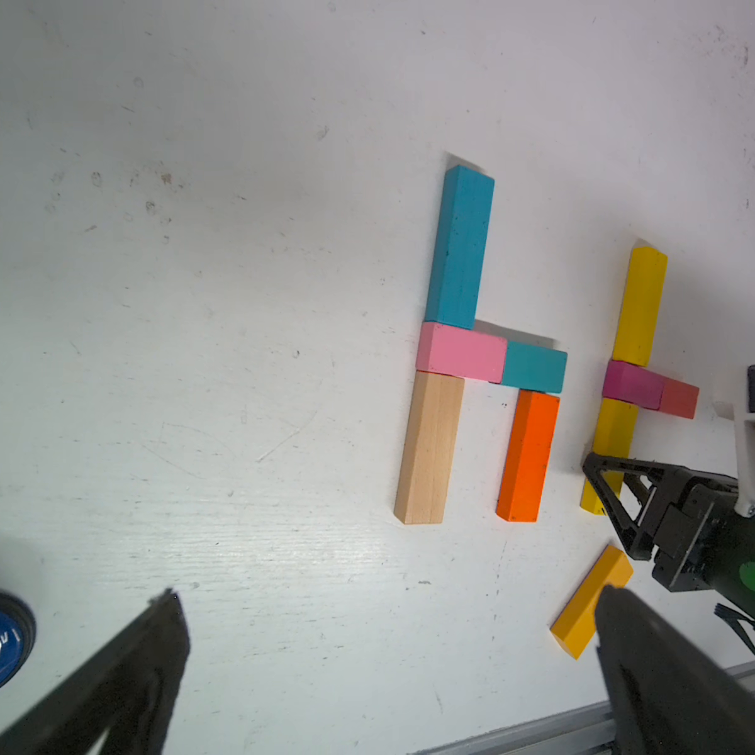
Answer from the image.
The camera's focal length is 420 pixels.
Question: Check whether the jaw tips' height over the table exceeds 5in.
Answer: yes

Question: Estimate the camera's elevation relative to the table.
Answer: ~9.1in

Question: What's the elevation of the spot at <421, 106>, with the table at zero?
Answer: ~0.0in

